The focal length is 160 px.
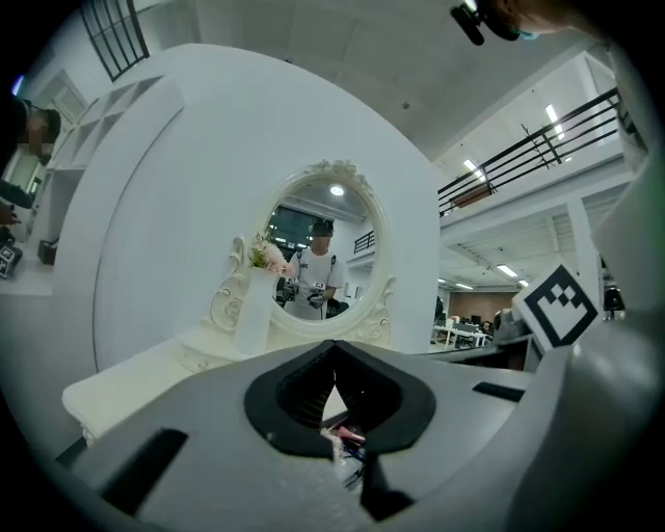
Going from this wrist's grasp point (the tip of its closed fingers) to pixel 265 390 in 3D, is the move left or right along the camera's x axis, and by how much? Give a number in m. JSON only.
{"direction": "left", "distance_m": 0.035}

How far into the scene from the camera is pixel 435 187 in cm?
85.5

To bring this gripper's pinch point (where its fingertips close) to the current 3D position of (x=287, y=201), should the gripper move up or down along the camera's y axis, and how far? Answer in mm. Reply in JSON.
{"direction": "up", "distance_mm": 293}

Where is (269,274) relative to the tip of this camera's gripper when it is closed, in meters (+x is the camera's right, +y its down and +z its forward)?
(-0.183, -0.023, 0.308)

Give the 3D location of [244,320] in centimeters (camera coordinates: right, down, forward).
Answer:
(-23.8, 15.4, 38.0)

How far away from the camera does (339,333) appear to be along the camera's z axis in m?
0.53

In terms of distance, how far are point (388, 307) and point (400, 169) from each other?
28.26 inches

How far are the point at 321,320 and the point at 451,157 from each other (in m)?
5.30

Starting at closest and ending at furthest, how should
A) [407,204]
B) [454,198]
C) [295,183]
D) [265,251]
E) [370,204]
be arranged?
1. [265,251]
2. [295,183]
3. [370,204]
4. [407,204]
5. [454,198]

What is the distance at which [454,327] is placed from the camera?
4056 millimetres

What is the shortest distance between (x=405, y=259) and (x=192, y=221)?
0.86 meters

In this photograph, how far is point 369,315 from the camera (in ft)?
1.85

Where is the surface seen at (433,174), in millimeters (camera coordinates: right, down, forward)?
(696, -619, 880)

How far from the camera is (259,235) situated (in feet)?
1.27

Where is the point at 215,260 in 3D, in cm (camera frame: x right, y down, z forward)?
(-38.5, -1.2, 44.7)

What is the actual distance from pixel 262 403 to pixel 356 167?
0.77 metres

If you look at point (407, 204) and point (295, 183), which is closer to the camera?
point (295, 183)

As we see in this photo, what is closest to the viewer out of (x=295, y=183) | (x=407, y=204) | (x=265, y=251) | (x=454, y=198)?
(x=265, y=251)

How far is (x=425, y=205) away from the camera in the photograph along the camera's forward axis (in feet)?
2.55

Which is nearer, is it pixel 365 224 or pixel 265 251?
pixel 265 251

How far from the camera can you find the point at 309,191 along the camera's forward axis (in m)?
0.59

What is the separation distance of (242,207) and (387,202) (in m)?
0.60

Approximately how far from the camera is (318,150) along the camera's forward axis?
0.60 meters

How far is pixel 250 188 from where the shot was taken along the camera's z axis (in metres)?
0.50

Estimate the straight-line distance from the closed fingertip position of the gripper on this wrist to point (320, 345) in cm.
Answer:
2.0

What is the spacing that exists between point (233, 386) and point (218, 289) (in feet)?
1.67

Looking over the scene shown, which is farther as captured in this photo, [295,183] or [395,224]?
[395,224]
